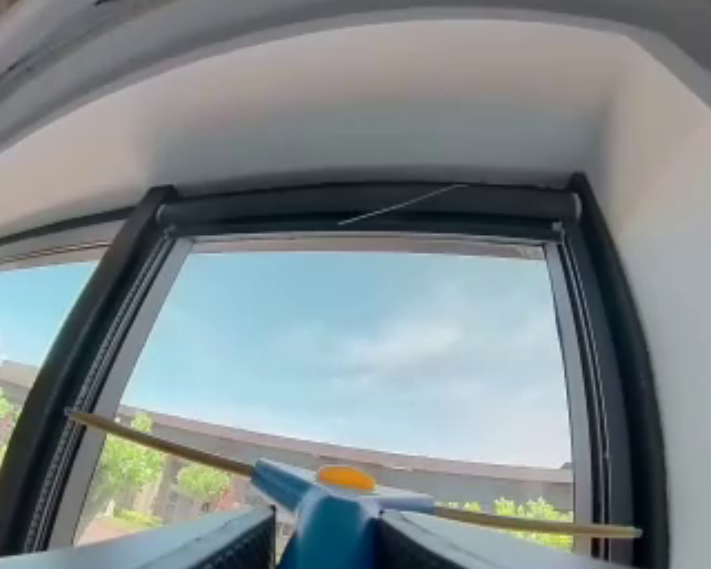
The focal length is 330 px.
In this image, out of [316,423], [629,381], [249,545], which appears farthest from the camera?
[316,423]

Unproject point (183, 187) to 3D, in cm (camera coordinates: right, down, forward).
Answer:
(-40.1, -24.1, 73.7)

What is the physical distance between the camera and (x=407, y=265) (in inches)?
27.15

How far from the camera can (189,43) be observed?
0.531 metres

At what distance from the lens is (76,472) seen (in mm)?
388

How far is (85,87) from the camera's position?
0.592m

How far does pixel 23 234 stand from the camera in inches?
36.04

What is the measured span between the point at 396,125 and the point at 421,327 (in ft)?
1.192

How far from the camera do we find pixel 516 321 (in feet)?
1.983

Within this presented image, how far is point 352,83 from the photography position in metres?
0.524

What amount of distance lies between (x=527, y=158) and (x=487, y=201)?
4.89 inches

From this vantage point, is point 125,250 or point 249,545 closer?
point 249,545

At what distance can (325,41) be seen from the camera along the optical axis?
1.549 feet

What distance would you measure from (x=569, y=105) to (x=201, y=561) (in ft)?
2.222

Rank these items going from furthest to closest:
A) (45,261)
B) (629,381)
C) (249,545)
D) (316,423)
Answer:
(45,261)
(316,423)
(629,381)
(249,545)

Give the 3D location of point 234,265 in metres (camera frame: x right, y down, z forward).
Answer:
(-0.282, -0.049, 0.759)

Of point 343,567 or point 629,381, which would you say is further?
point 629,381

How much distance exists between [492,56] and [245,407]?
0.705 metres

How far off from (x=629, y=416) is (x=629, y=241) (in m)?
0.244

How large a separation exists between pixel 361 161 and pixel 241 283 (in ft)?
1.196

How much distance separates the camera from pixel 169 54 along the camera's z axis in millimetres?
532

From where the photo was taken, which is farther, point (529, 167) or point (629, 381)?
point (529, 167)

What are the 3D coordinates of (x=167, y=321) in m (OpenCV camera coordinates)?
(-0.427, 0.073, 0.692)
